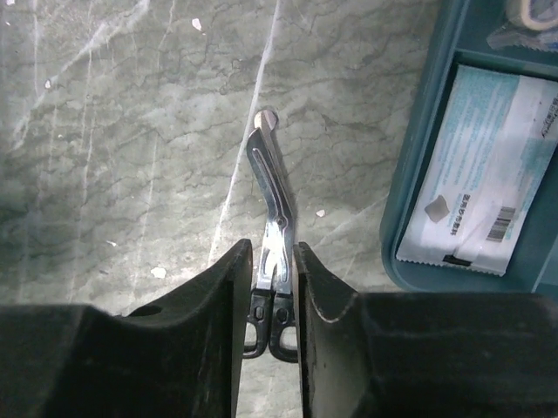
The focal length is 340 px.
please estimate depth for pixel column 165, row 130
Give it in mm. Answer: 170
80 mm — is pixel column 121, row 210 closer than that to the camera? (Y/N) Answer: N
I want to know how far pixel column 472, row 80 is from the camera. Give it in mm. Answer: 151
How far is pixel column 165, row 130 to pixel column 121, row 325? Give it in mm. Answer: 146
